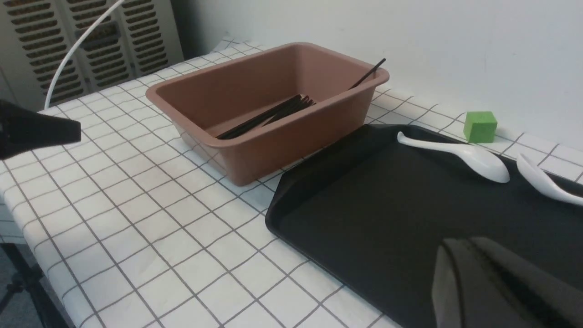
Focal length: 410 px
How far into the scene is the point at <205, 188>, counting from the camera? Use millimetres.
From where the picture was taken, the point at <205, 188> is about 552 millimetres away.
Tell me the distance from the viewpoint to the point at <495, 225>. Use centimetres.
The distance between the lens and the point at <495, 225> is 46.7 centimetres.
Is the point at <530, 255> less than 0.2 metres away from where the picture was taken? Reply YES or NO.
NO
